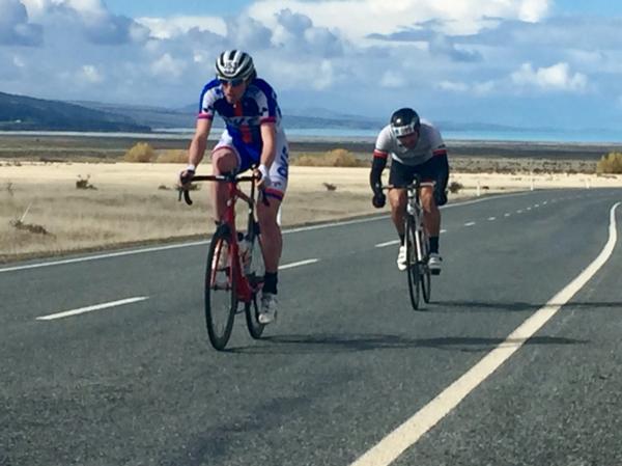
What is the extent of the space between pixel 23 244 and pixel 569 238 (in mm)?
9867

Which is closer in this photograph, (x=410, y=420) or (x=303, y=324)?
(x=410, y=420)

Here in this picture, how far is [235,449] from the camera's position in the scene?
19.2 ft

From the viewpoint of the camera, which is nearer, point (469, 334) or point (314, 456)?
point (314, 456)

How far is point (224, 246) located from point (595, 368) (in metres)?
2.57

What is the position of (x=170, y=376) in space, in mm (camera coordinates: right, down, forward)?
(-845, 861, 7711)

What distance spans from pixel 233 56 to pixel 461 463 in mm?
3606

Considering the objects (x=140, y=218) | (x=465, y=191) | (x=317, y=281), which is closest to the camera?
(x=317, y=281)

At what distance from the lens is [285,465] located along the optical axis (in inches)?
219

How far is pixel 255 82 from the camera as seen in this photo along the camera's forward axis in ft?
28.0

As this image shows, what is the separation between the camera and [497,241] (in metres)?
22.0

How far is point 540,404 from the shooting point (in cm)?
704

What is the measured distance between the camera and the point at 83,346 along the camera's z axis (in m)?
8.80

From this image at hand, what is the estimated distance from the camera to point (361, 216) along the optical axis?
3350cm

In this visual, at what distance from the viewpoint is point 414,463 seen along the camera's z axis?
18.5 ft

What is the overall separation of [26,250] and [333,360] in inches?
478

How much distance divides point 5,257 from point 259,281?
8.83 metres

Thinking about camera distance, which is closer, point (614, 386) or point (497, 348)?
point (614, 386)

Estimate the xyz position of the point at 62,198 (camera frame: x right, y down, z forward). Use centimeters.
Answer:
(-845, -116, 4359)

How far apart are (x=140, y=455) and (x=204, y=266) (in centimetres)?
1017

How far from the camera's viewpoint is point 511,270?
15.7 m

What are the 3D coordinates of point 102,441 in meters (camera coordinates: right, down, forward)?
(-0.97, 0.96, 5.93)

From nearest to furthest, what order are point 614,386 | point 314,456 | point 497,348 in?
1. point 314,456
2. point 614,386
3. point 497,348
